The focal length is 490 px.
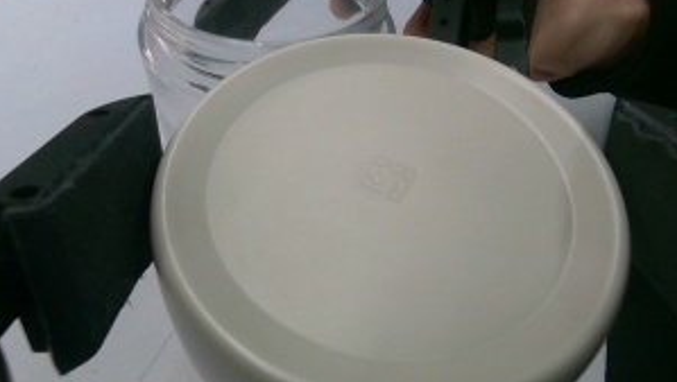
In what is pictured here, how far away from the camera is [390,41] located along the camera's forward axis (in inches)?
3.86

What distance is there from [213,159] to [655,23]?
223mm

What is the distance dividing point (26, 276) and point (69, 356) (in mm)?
14

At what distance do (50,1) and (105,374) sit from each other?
0.326 meters

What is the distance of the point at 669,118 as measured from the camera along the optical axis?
8.0cm

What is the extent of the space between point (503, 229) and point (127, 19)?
401 mm

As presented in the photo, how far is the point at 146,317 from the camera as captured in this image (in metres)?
0.247

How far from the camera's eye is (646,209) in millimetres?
81

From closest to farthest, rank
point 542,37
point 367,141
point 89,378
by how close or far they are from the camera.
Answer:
1. point 367,141
2. point 542,37
3. point 89,378

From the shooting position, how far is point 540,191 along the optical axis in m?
0.082

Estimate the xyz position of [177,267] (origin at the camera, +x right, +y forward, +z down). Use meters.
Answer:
(-0.023, 0.072, 0.011)

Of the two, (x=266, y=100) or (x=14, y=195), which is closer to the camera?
(x=14, y=195)

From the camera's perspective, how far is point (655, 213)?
0.260 ft

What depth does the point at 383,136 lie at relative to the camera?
8.7 centimetres

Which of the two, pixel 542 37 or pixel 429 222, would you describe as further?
pixel 542 37

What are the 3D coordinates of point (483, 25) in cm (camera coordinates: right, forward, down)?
(5.2, 17.3, -6.0)

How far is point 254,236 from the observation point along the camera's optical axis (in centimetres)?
7.7

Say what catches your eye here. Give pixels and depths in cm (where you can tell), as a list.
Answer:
- round off-white lid (386, 236): 7.7 cm
- jar (256, 3)
